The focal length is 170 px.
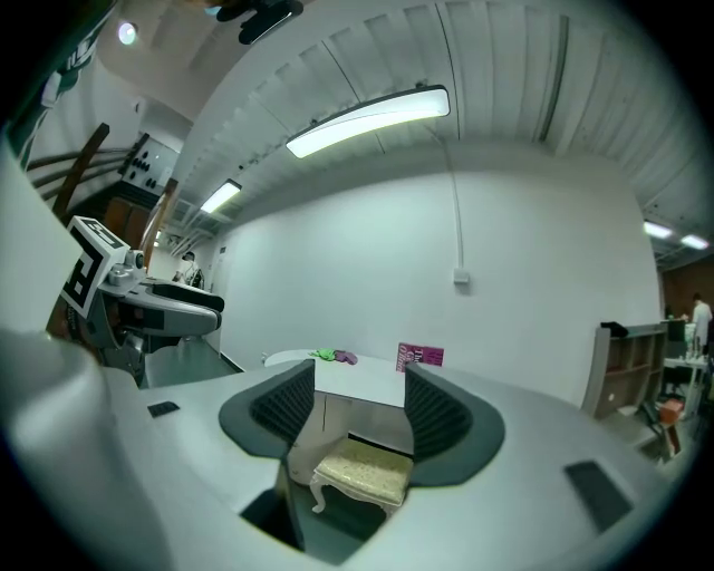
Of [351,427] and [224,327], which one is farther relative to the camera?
[224,327]

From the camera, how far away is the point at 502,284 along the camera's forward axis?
31.43 inches

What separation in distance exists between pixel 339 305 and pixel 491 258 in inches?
42.10

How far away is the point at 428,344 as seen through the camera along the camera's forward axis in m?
0.935

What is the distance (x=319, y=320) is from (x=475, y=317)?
1099 mm

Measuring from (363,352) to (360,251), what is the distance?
0.737m

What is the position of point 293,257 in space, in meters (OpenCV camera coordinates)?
(-0.638, -0.257, 1.597)

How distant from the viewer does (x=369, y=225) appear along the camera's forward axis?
1267mm

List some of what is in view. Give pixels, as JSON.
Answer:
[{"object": "stool", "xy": [364, 470]}]

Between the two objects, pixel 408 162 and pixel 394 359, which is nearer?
pixel 394 359

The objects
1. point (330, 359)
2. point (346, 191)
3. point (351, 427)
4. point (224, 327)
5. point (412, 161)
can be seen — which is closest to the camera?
point (330, 359)

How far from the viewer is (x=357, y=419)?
3.423 ft

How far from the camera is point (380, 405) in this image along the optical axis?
0.522m

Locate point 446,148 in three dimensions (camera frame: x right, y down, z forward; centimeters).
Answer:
(72.8, -110.8, 107.8)

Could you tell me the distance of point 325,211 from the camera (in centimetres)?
152.3

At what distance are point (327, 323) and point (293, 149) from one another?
4.591ft

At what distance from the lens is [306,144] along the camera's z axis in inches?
39.97

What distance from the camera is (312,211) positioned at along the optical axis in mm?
1602
